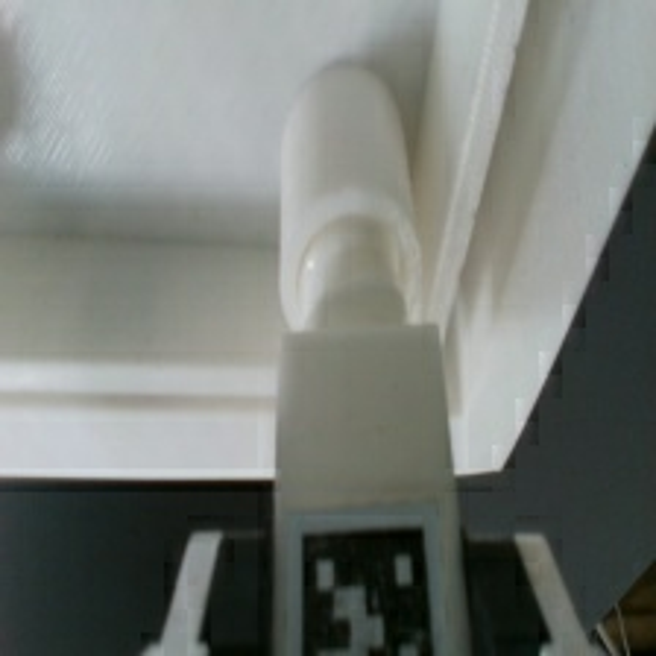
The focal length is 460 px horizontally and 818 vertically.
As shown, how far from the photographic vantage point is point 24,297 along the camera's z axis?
12.2 centimetres

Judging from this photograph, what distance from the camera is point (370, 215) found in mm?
89

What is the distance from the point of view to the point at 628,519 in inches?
9.24

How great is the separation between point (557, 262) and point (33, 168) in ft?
0.436

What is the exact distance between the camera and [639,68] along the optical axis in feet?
0.290

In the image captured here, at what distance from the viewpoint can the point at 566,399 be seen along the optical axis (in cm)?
18.4

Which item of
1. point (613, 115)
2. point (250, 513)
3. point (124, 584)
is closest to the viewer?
point (613, 115)

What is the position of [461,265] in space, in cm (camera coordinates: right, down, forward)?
(3.2, -0.8, 11.5)

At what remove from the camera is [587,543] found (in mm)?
244

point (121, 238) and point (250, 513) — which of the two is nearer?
point (121, 238)

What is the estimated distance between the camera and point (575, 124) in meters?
0.093

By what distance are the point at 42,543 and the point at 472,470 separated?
0.188 meters

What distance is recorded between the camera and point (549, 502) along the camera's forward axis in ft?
0.726

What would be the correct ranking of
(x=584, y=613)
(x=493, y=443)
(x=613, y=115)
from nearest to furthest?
(x=613, y=115)
(x=493, y=443)
(x=584, y=613)

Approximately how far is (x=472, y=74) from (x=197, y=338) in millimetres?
78

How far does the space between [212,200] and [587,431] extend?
0.162 m

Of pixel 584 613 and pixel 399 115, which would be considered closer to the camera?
pixel 399 115

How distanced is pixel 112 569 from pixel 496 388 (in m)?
0.187

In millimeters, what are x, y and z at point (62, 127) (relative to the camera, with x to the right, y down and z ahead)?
(-68, -28, 117)

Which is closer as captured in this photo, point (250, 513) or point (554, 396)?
point (554, 396)

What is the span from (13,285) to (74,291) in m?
0.015

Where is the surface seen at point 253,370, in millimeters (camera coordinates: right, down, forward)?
(-21, 7, 124)

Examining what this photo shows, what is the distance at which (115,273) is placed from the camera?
0.425ft
